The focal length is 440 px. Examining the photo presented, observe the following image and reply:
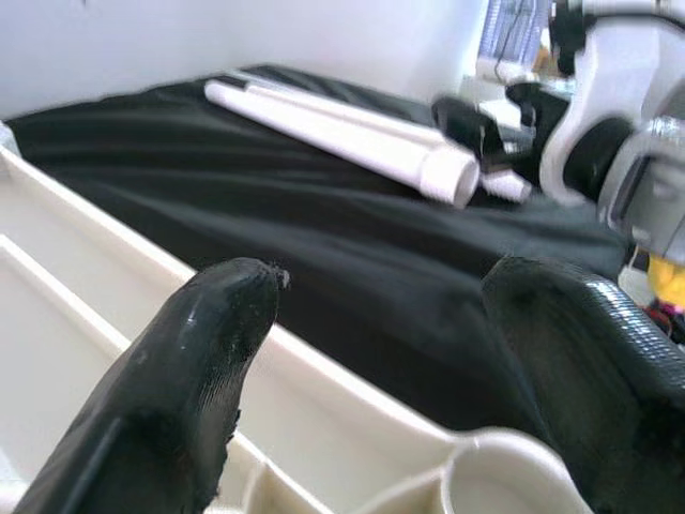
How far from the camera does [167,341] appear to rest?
63mm

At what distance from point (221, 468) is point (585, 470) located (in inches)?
2.32

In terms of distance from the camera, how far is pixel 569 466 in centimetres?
7.6

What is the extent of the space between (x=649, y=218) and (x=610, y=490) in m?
0.188

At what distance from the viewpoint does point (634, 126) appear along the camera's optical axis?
8.75 inches

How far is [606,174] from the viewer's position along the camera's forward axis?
8.59 inches

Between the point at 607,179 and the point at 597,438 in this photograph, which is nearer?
the point at 597,438

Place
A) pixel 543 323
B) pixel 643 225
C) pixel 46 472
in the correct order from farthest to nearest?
1. pixel 643 225
2. pixel 543 323
3. pixel 46 472

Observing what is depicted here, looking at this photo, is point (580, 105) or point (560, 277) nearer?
point (560, 277)

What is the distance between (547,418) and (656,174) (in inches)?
6.88

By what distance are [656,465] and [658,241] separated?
0.625 ft

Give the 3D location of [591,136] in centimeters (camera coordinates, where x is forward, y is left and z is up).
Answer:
(22.5, -12.7, 6.2)

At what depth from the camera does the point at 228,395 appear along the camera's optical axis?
0.238 feet

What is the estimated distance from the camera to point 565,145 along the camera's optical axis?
0.230 metres

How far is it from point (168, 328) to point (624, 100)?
0.252 metres

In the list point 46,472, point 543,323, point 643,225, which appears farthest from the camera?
point 643,225

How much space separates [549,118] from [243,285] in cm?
22.8

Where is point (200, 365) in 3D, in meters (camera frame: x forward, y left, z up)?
(0.061, 0.021, -0.015)

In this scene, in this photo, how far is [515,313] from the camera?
8.8cm

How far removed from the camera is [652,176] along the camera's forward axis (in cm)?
20.4

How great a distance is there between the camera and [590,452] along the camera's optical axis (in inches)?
2.66

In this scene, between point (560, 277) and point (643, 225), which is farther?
point (643, 225)

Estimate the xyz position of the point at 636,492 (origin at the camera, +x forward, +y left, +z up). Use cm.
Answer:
(6.1, -4.0, -3.3)
